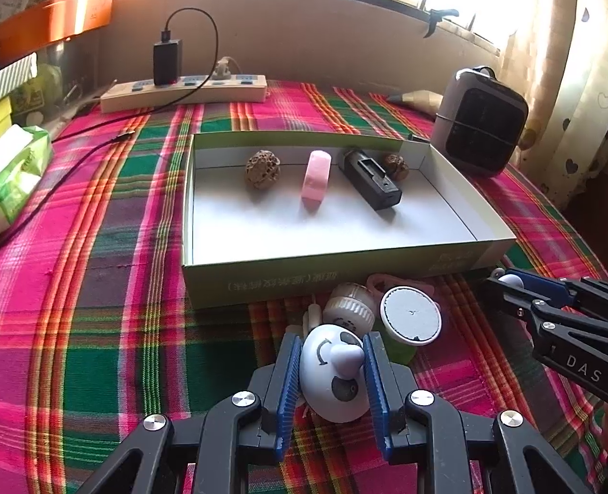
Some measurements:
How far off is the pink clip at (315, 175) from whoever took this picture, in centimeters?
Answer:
22.4 cm
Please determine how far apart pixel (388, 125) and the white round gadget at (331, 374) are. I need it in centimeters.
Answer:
40.4 cm
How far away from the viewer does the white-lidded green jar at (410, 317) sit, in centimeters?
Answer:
13.6 cm
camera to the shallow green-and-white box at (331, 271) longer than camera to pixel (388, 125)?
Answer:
no
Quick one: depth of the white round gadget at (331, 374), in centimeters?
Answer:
10.5 cm
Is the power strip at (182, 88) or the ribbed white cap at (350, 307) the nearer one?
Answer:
the ribbed white cap
